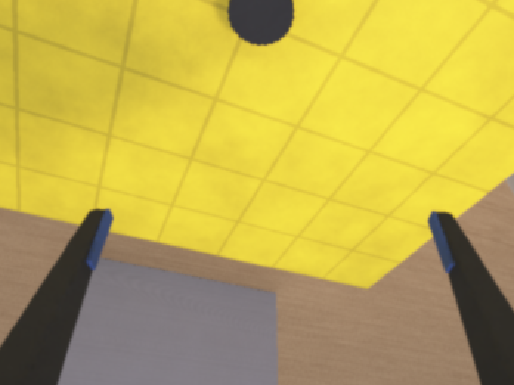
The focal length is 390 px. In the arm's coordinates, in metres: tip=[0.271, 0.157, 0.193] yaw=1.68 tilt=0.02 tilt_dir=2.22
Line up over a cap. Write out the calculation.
Cap: at (260, 8)
Going straight down, the gripper lands at: (268, 30)
Error right in the image ≈ -0.004 m
Error up in the image ≈ 0.010 m
Image right, in the arm's axes = (cos(yaw), sin(yaw)) = (cos(1.68), sin(1.68)) = (-0.109, 0.994)
Image up, in the arm's axes = (-sin(yaw), cos(yaw)) = (-0.994, -0.109)
Move = error right × image right + error up × image up = -0.004 × (-0.109, 0.994) + 0.010 × (-0.994, -0.109) = (-0.010, -0.005) m
Goal = tip + move = (0.271, 0.157) + (-0.010, -0.005) = (0.261, 0.152) m
Distance to move = √((-0.010)² + (-0.005)²) = 0.011 m
Lined up before moving (within 0.02 m)? 0.011 < 0.02, so yes
